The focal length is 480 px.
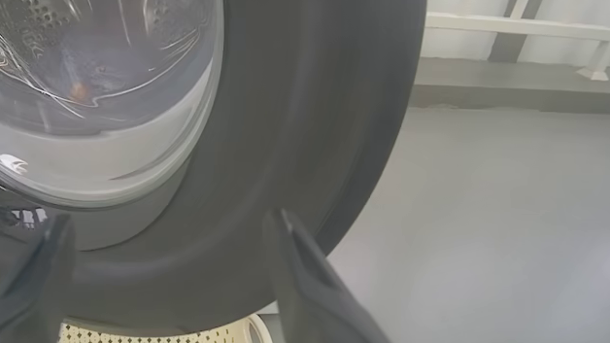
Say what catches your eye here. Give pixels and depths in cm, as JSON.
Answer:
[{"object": "door", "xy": [319, 46], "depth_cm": 20.6}]

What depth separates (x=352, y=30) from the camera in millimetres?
200

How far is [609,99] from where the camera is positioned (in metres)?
1.569

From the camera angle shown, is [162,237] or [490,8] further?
[490,8]

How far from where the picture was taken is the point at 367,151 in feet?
0.734

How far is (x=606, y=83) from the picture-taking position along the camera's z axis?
161.6 cm

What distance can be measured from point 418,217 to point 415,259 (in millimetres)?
125

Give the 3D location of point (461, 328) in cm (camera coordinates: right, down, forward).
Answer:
(21.2, 21.9, 74.3)

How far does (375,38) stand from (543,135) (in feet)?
4.332

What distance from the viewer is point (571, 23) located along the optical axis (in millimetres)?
1568

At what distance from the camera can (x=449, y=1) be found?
1.428 metres

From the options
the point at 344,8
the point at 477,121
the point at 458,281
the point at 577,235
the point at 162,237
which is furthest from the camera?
the point at 477,121

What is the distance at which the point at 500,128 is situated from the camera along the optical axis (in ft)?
4.529

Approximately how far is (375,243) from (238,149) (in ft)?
2.145

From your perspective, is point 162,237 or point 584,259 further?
point 584,259

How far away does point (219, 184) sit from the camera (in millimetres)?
258

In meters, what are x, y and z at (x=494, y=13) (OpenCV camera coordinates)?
(0.536, -0.458, 1.490)

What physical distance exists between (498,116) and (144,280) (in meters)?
1.349
